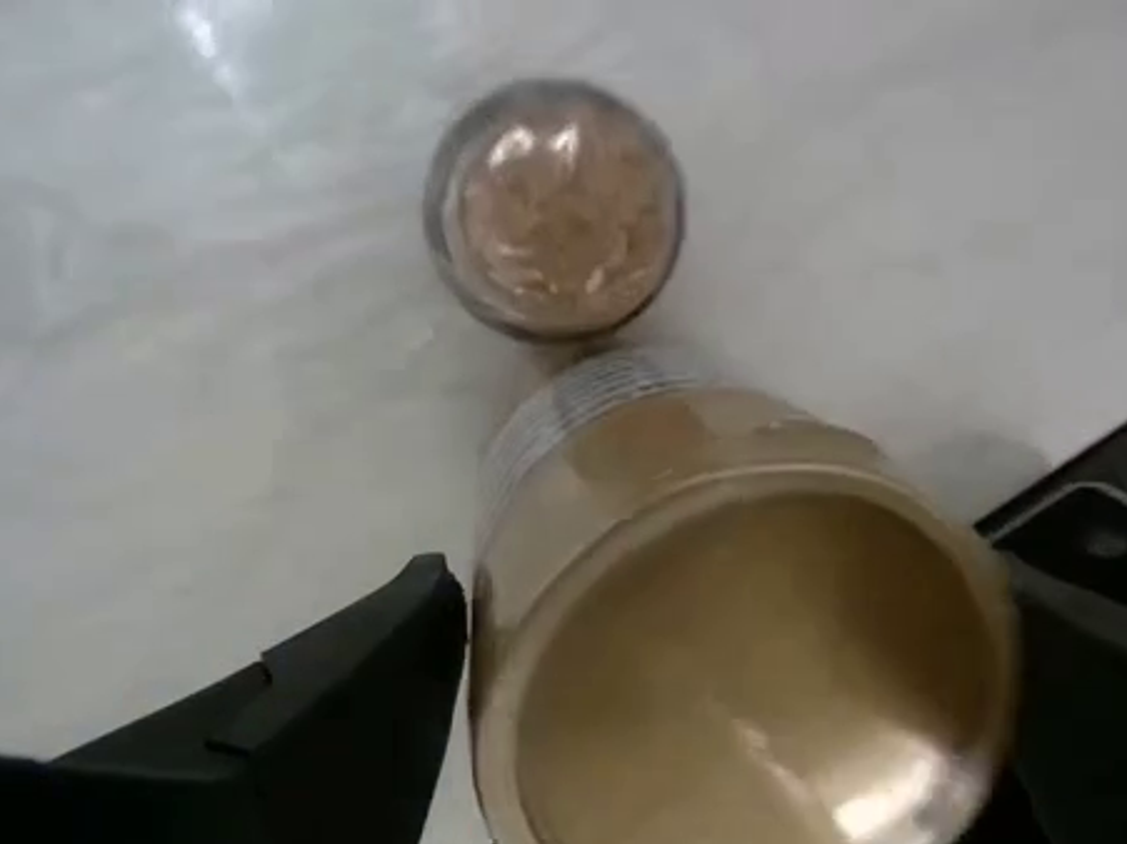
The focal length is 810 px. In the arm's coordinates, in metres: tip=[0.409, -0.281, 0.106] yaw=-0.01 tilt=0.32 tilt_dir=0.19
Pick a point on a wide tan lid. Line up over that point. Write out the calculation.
Wide tan lid: at (745, 662)
Spot straight below the gripper: (714, 598)
Gap right in the image ≈ -0.004 m
Gap up in the image ≈ 0.001 m
Image right, in the arm's axes = (cos(yaw), sin(yaw)) = (cos(-0.01), sin(-0.01)) = (1.000, -0.010)
Image up, in the arm's axes = (-sin(yaw), cos(yaw)) = (0.010, 1.000)
Move = gap right * image right + gap up * image up = -0.004 * (1.000, -0.010) + 0.001 * (0.010, 1.000) = (-0.004, 0.001) m
New position = tip + move = (0.409, -0.281) + (-0.004, 0.001) = (0.405, -0.280) m
Distance to move = sqrt((-0.004)^2 + 0.001^2) = 0.004 m
Lined up to begin with (within 0.02 m)? 0.004 < 0.02, so yes
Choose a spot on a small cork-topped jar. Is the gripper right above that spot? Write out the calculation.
Small cork-topped jar: at (558, 206)
Spot straight below the gripper: (714, 598)
Gap right in the image ≈ -0.016 m
Gap up in the image ≈ 0.051 m
Image right, in the arm's axes = (cos(yaw), sin(yaw)) = (cos(-0.01), sin(-0.01)) = (1.000, -0.010)
Image up, in the arm's axes = (-sin(yaw), cos(yaw)) = (0.010, 1.000)
Move = gap right * image right + gap up * image up = -0.016 * (1.000, -0.010) + 0.051 * (0.010, 1.000) = (-0.015, 0.051) m
New position = tip + move = (0.409, -0.281) + (-0.015, 0.051) = (0.394, -0.230) m
Distance to move = sqrt((-0.015)^2 + 0.051^2) = 0.053 m
Lined up (within 0.02 m)? 0.053 >= 0.02, so no
